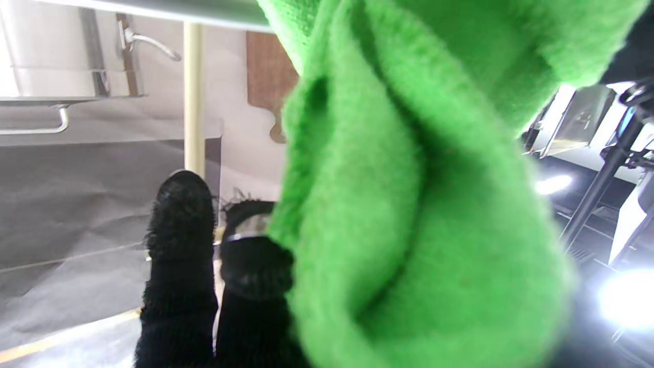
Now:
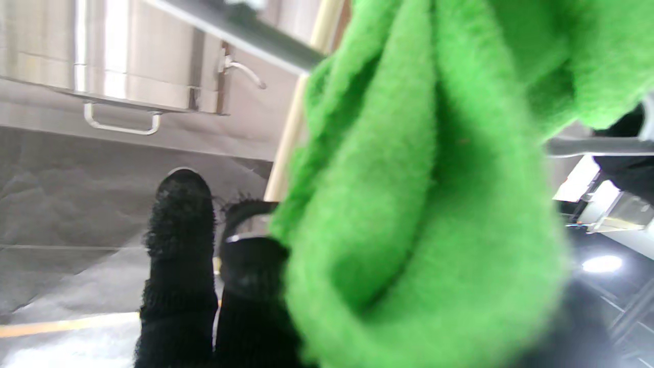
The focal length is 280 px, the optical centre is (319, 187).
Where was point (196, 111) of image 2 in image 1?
[108, 97]
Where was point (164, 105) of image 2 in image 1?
[68, 96]
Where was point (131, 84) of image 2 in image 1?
[22, 78]
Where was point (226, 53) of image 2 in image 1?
[124, 26]
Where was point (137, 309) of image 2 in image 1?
[106, 316]
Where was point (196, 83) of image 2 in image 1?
[99, 65]
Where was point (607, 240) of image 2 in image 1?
[557, 161]
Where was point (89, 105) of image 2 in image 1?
out of view
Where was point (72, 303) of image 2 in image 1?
[29, 325]
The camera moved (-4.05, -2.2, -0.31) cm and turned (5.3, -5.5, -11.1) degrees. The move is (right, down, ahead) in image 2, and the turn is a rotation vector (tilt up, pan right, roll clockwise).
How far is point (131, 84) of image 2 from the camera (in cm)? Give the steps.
Same point in image 1: (22, 78)
Lens distortion: too large to triangulate
Estimated depth ≈ 37.8 cm
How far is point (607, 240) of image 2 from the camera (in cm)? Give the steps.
Same point in image 1: (557, 161)
Lens distortion: small
Without the rotation = (557, 161) rotated by (-5.3, 5.5, 11.1) degrees = (606, 239)
Shift in x = 606 - 607 = -1 px, too small to triangulate
Estimated depth ≈ 324.0 cm
